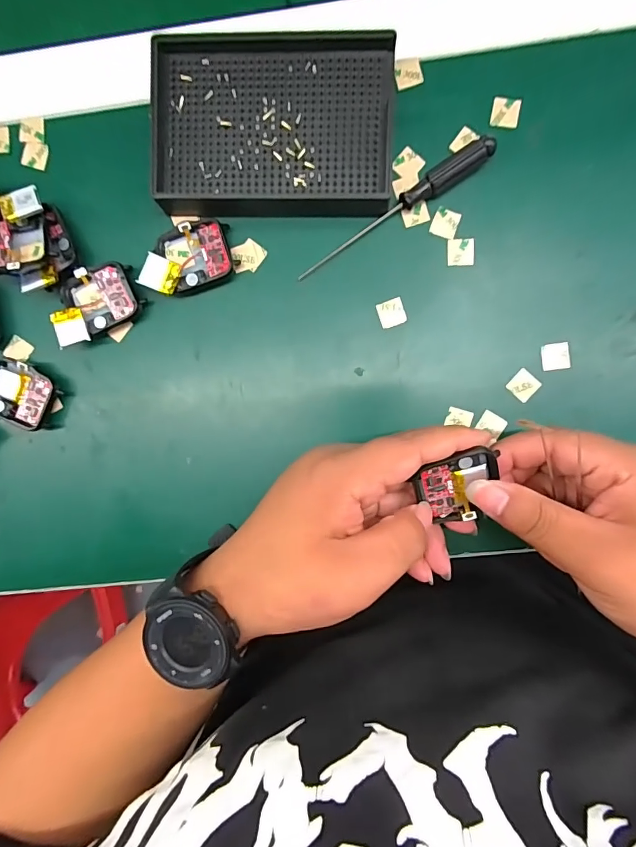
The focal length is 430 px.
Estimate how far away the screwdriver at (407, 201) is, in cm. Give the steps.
Edges: (298, 278), (497, 143)
Physical span parallel to the image plane: about 14.1 cm
Apparent span = sqrt((497 - 298)^2 + (278 - 143)^2) = 240 px
Depth = focal length * physical span / apparent span = 430 * 14.1 / 240 = 25.3 cm
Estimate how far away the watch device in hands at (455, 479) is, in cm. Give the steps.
Edges: (410, 478), (499, 478)
Physical span parallel to the image plane: about 4.6 cm
Apparent span = 499 - 410 = 89 px
Depth = focal length * physical span / apparent span = 430 * 4.6 / 89 = 22.2 cm
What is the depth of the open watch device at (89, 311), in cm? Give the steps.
Edges: (49, 319), (131, 286)
Physical span parallel to the image plane: about 5.5 cm
Apparent span = sqrt((131 - 49)^2 + (319 - 286)^2) = 88 px
Depth = focal length * physical span / apparent span = 430 * 5.5 / 88 = 26.9 cm
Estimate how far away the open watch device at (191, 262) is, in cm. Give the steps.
Edges: (140, 271), (233, 271)
Physical span parallel to the image plane: about 5.6 cm
Apparent span = 233 - 140 = 93 px
Depth = focal length * physical span / apparent span = 430 * 5.6 / 93 = 25.9 cm
